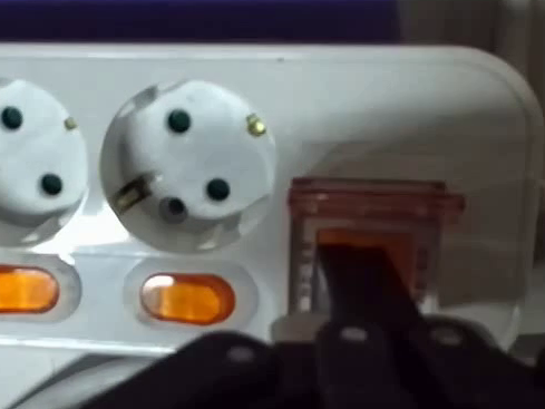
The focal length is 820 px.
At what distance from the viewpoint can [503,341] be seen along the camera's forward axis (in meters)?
0.18

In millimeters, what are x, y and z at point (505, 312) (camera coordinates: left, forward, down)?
(-51, 184, 24)

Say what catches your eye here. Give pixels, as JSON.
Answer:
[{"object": "clear reddish guard", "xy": [378, 197]}]

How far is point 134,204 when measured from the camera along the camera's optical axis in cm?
19.1

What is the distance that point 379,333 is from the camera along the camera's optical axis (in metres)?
0.13

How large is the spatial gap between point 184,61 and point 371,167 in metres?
0.05

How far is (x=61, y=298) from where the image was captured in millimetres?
188

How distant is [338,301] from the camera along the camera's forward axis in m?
0.15

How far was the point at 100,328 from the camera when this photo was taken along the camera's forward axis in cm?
19.0

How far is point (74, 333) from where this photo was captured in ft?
0.63

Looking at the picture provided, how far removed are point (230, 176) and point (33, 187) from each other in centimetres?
4.9

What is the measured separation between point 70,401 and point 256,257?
86 mm

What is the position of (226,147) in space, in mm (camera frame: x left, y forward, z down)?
(11, 190, -13)

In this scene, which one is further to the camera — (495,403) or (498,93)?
(498,93)

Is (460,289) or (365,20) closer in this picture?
(460,289)

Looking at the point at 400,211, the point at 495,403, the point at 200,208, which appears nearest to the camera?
the point at 495,403

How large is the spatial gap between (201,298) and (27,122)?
0.06 metres

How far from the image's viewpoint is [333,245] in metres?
0.17
